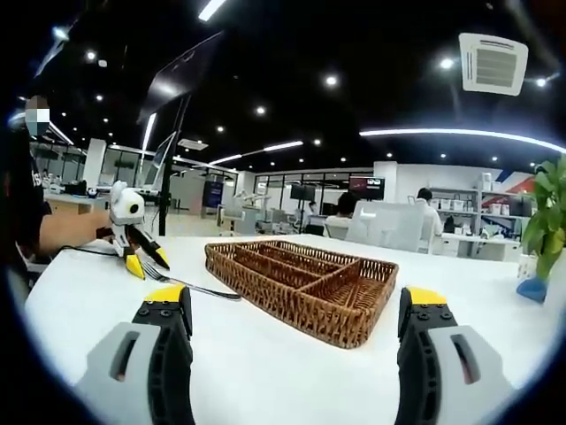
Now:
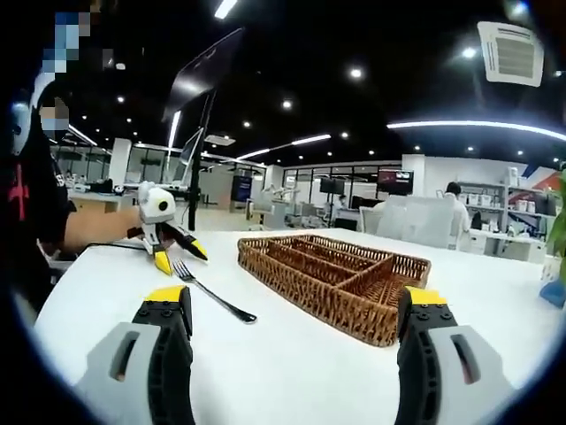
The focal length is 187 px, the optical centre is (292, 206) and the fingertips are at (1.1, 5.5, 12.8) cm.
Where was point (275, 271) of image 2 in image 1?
[240, 275]
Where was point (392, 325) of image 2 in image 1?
[356, 327]
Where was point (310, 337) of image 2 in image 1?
[276, 340]
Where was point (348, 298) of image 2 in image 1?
[310, 301]
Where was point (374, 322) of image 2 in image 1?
[338, 324]
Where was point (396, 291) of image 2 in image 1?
[363, 294]
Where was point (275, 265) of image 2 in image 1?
[240, 269]
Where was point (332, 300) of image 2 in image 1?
[296, 303]
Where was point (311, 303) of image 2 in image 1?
[276, 306]
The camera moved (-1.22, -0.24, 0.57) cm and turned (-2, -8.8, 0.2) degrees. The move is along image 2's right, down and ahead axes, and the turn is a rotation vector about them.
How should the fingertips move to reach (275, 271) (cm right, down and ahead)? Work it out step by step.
In image 1: (240, 275)
Lens distortion: small
With the camera's turn undone = (240, 275) rotated by (2, 8.8, -0.2) degrees = (271, 266)
Shift in y = 266 - 271 = -5 px, too small to triangulate
Estimated depth: about 29.2 cm
Right of the camera: about -2.8 cm
Down from the camera: about 10.6 cm
From the fingertips = (right, down, depth) - fingertips = (-2.8, 10.6, 29.2) - (1.1, 5.5, 12.8) = (-3.9, 5.1, 16.4) cm
Would the fingertips close on that exact spot? no
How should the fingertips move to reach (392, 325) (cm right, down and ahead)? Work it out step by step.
In image 1: (356, 327)
Lens distortion: too large to triangulate
Estimated depth: about 14.8 cm
Right of the camera: about 10.6 cm
Down from the camera: about 12.7 cm
From the fingertips = (right, down, depth) - fingertips = (10.6, 12.7, 14.8) - (1.1, 5.5, 12.8) = (9.5, 7.2, 2.0) cm
Would the fingertips close on that exact spot? no
